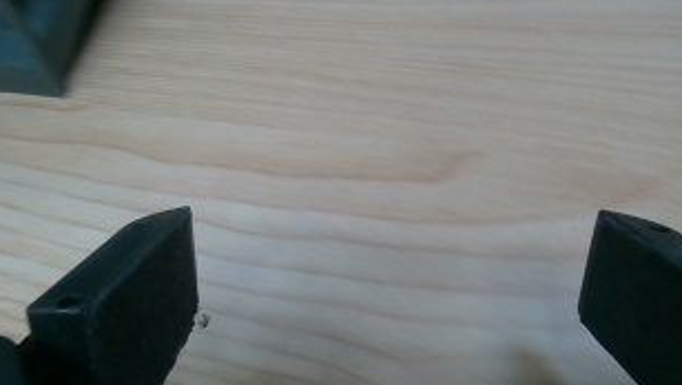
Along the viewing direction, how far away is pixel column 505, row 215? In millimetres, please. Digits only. 134
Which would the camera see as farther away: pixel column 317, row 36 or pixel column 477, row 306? pixel column 317, row 36
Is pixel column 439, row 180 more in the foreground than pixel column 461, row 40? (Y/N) Y.
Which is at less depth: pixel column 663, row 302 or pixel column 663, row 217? pixel column 663, row 302
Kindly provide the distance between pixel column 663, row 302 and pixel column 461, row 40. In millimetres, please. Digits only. 131
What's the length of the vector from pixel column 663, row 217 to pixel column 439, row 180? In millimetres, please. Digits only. 61
